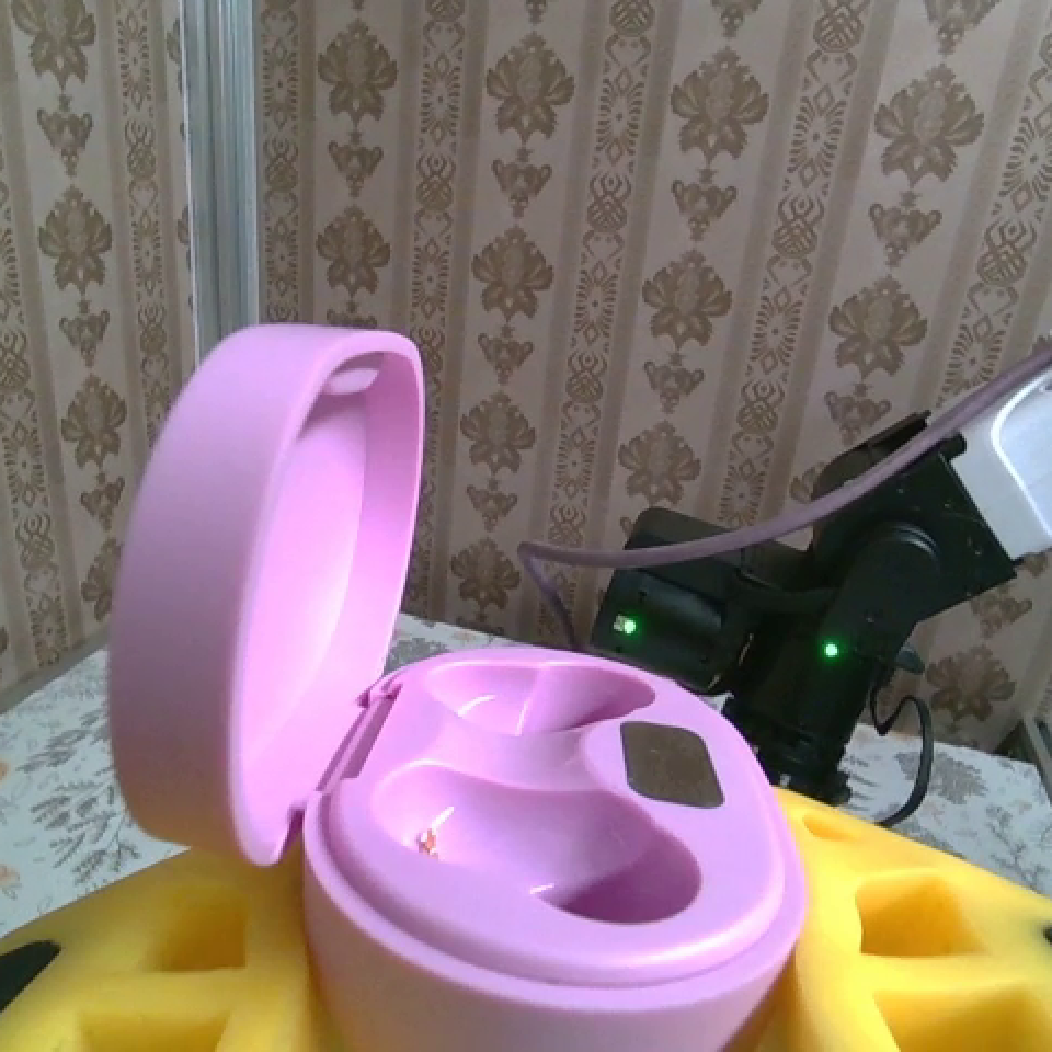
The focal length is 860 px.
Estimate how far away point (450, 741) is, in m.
0.076
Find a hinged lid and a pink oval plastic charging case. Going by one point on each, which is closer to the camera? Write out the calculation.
Hinged lid: pixel (233, 592), depth ≈ 4.8 cm
Pink oval plastic charging case: pixel (551, 853), depth ≈ 6.9 cm
Depths: 4.8 < 6.9
Closer to the camera: hinged lid
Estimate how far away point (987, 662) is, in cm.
68.4
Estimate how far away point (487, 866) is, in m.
0.067
